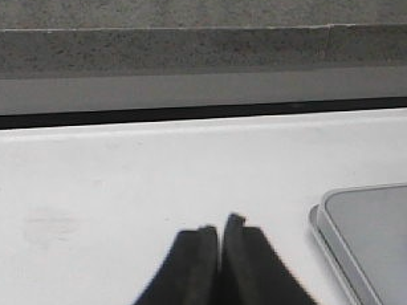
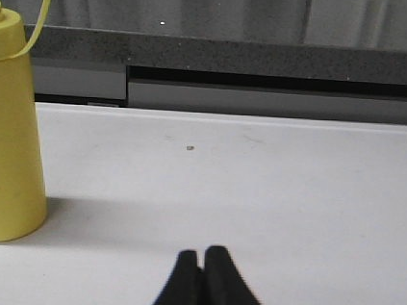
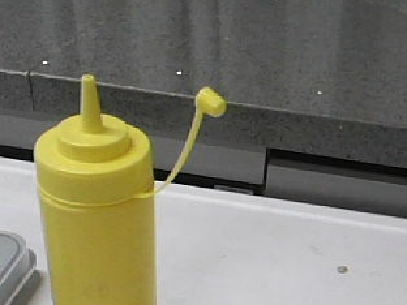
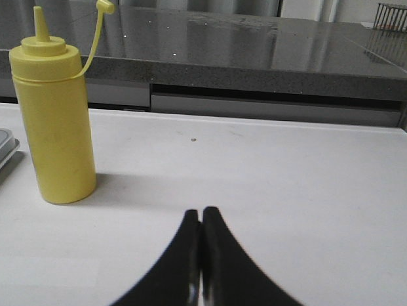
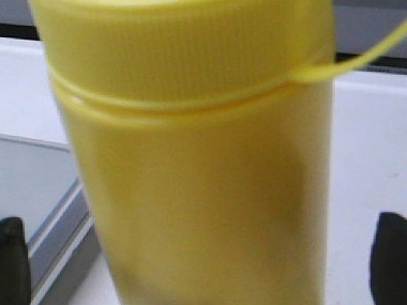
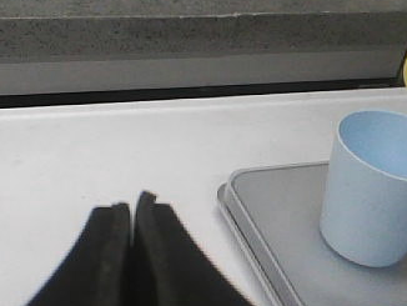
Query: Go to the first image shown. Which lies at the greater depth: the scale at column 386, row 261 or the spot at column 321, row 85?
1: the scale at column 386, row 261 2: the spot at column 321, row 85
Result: 2
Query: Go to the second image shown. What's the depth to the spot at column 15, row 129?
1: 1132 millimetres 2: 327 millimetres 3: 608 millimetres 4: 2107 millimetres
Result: 2
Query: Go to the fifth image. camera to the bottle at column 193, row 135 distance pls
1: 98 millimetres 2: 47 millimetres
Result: 1
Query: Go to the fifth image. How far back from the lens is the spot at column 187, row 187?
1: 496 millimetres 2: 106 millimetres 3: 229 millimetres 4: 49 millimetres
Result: 2
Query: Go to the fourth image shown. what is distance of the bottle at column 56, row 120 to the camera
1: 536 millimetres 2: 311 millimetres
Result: 2
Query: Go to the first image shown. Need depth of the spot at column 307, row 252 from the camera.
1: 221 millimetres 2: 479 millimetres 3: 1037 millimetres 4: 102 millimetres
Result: 2
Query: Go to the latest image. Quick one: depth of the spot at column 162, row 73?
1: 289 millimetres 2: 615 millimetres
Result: 2
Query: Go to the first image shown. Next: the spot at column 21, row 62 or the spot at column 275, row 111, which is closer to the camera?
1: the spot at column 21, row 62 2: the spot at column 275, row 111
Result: 1
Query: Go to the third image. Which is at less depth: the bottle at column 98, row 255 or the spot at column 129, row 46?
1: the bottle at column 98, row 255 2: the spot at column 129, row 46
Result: 1
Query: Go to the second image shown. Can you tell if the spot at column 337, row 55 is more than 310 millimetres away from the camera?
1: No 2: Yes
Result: 2
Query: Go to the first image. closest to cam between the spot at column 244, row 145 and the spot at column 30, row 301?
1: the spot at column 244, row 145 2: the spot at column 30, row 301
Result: 2
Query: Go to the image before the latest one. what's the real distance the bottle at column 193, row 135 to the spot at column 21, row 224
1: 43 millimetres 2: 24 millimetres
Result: 1
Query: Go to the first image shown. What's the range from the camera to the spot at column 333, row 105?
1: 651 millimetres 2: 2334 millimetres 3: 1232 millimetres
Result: 1
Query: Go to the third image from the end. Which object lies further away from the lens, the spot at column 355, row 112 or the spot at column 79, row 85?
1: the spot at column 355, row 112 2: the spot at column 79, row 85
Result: 1
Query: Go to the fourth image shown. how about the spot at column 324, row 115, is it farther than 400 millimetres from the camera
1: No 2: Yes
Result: 2
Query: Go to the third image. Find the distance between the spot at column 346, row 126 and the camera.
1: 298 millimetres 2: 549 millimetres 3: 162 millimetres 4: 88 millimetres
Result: 2
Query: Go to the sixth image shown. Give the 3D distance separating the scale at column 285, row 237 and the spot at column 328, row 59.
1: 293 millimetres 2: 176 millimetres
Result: 1
